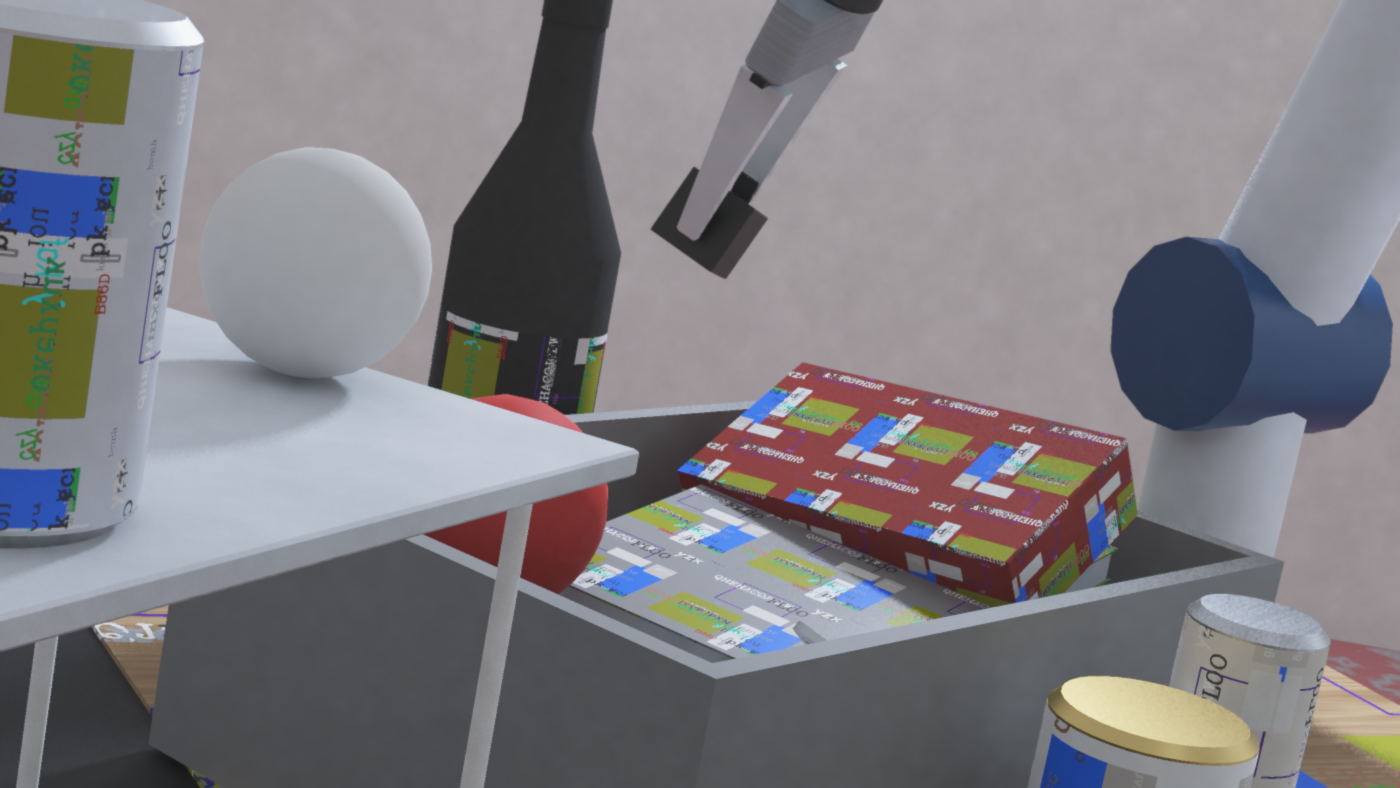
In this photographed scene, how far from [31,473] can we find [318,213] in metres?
0.183

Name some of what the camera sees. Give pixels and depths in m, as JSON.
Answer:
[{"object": "box", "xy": [927, 481], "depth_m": 1.049}, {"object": "ball", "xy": [315, 263], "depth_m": 0.678}]

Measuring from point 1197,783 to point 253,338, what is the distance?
1.170ft

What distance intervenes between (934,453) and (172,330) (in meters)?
0.414

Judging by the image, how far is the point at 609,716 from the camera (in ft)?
2.662

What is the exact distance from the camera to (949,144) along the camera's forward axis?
3.797 meters

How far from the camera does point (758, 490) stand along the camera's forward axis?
1.070 metres

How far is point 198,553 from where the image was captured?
0.538 metres

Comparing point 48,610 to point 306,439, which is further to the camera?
point 306,439

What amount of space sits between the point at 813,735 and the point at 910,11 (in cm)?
301.3

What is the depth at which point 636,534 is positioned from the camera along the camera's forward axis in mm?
1029

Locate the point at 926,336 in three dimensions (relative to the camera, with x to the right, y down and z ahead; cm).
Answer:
(34.6, -8.8, 385.9)

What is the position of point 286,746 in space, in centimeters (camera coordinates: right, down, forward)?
(-15.0, 12.7, 91.3)

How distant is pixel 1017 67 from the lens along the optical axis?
12.383ft

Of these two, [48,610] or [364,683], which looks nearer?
[48,610]

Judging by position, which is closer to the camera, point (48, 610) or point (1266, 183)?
point (48, 610)

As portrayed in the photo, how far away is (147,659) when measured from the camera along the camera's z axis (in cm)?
105.4

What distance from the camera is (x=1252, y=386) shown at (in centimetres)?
119.8
